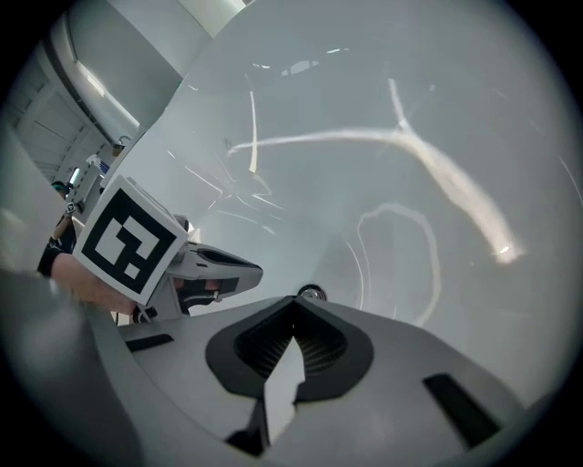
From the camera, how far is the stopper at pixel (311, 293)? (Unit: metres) 0.268
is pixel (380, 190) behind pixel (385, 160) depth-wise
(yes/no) Yes
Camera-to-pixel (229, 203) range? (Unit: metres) 0.466
